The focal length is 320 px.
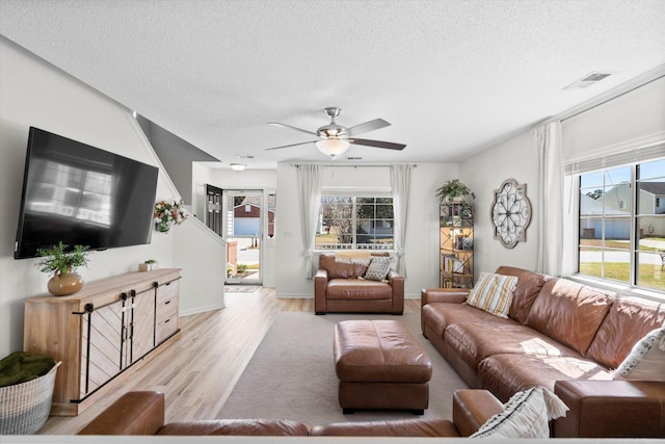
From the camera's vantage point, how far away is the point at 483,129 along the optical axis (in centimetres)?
375

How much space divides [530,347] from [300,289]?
3.99 m

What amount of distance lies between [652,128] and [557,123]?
908mm

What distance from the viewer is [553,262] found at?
326 centimetres

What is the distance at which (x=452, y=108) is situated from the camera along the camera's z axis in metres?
3.09

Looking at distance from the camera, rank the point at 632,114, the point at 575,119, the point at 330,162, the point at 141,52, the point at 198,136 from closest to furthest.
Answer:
1. the point at 141,52
2. the point at 632,114
3. the point at 575,119
4. the point at 198,136
5. the point at 330,162

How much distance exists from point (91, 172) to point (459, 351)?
350 cm

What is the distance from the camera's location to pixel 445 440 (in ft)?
1.54

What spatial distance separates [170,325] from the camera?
3.61 metres

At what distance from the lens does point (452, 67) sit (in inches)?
89.7

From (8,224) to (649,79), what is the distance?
4.78 metres

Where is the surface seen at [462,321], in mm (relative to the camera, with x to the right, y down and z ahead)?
(1227, 938, 2996)

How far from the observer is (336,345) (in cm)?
263

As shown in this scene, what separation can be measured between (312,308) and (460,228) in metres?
2.70

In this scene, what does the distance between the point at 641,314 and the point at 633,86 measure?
174cm

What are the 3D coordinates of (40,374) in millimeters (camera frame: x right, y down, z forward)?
(-1925, 1005, 2096)

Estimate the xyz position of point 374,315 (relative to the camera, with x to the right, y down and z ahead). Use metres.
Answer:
(0.62, 1.38, 4.70)

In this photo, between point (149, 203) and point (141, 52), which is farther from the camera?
point (149, 203)

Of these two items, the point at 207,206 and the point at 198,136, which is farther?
the point at 207,206

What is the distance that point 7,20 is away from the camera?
1797 millimetres

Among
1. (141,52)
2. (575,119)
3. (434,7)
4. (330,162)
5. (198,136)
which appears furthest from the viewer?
(330,162)

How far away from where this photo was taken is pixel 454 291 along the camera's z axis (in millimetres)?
3832

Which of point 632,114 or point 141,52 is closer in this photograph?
point 141,52
